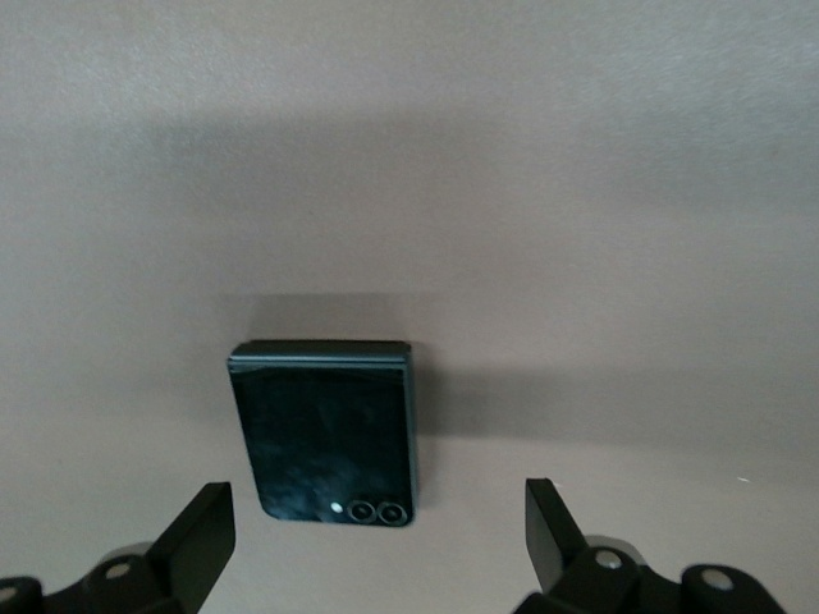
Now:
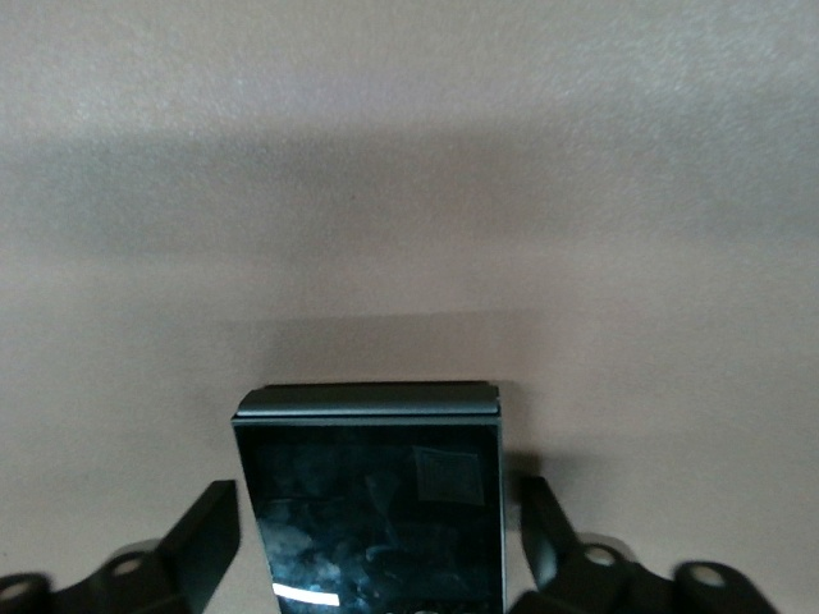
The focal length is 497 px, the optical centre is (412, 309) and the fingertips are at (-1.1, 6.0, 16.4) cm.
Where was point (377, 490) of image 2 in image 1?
[325, 413]
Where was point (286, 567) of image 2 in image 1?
[263, 467]
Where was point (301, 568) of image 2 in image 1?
[273, 468]
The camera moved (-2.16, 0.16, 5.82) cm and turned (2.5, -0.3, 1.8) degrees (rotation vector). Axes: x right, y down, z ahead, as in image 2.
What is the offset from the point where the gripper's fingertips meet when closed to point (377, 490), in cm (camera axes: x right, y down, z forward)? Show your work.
Same point in image 1: (325, 413)
Lens distortion: small
With the camera's turn undone = (325, 413) rotated by (-2.5, 0.3, -1.8) degrees = (330, 438)
Disparity in y = 438 - 490 = -52 px
Pixels from centre = 438 - 309 = 129 px
Depth = (focal length * move down - pixels from centre * move ahead) / disparity = (497 * 0.16 - 129 * 5.82) / (-52) = (79.52 - 750.78) / (-52) = -671.26 / (-52) = 12.9 cm
Right of the camera = (x - centre x) * depth / focal length = (377 - 412) * 12.9 / 497 = -0.9 cm
Down from the camera = (y - centre y) * depth / focal length = (490 - 309) * 12.9 / 497 = 4.7 cm
Offset = (right, down, depth) - fingertips = (-0.9, 4.7, 12.9) - (-1.1, 6.0, 16.4) = (0.2, -1.3, -3.5) cm
Would closing now pinch that exact spot? maybe
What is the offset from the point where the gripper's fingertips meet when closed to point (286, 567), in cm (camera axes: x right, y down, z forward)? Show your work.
Same point in image 1: (263, 467)
Lens distortion: small
With the camera's turn undone = (263, 467) rotated by (-2.5, 0.3, -1.8) degrees = (269, 496)
Disparity in y = 496 - 567 = -71 px
Pixels from centre = 496 - 309 = 187 px
Depth = (focal length * move down - pixels from centre * move ahead) / disparity = (497 * 0.16 - 187 * 5.82) / (-71) = (79.52 - 1088.34) / (-71) = -1008.82 / (-71) = 14.2 cm
Right of the camera: about -3.7 cm
Down from the camera: about 7.5 cm
Offset = (right, down, depth) - fingertips = (-3.7, 7.5, 14.2) - (-1.1, 6.0, 16.4) = (-2.6, 1.5, -2.2) cm
Would closing now pinch that exact spot? maybe
